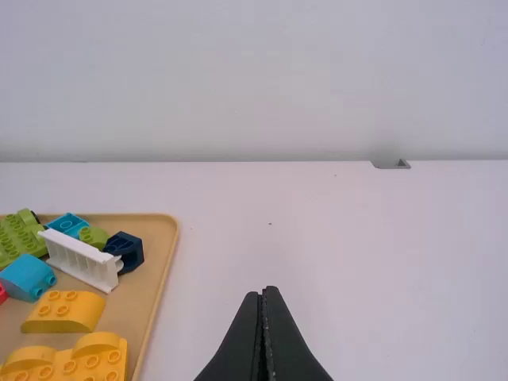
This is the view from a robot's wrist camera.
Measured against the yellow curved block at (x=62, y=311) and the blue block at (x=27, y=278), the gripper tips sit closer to the yellow curved block.
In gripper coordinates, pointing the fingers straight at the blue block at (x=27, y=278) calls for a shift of 0.231 m left and 0.136 m down.
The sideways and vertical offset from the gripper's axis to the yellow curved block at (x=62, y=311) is 0.181 m left and 0.147 m down.
